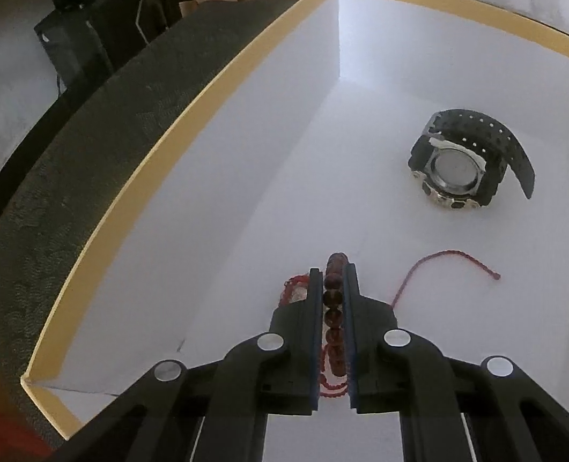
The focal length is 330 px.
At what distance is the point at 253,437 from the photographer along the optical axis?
5.5 cm

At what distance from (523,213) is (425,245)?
0.087 metres

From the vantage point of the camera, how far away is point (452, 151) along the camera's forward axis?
7.06 inches

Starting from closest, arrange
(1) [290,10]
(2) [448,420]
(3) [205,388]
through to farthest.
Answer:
(2) [448,420] → (3) [205,388] → (1) [290,10]

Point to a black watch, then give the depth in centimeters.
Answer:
(465, 168), 18.2 centimeters

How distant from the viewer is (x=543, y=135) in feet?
0.694

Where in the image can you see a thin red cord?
(437, 254)

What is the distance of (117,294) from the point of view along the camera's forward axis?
12.5 cm

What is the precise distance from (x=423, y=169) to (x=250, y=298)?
0.141 metres

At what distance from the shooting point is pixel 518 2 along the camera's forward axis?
2.883 ft

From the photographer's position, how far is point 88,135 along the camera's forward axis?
295mm

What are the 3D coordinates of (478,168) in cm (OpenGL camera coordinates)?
(11.9, 3.7, -17.4)

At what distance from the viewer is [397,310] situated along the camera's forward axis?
0.183m

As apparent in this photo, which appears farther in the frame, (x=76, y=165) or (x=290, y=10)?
(x=76, y=165)

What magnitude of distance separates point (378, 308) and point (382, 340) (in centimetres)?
1.7

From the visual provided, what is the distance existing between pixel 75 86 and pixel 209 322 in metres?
1.117

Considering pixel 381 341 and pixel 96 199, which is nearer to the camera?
pixel 381 341

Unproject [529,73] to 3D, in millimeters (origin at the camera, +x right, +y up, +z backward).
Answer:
(183, 116, -176)

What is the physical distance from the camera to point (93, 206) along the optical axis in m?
0.250
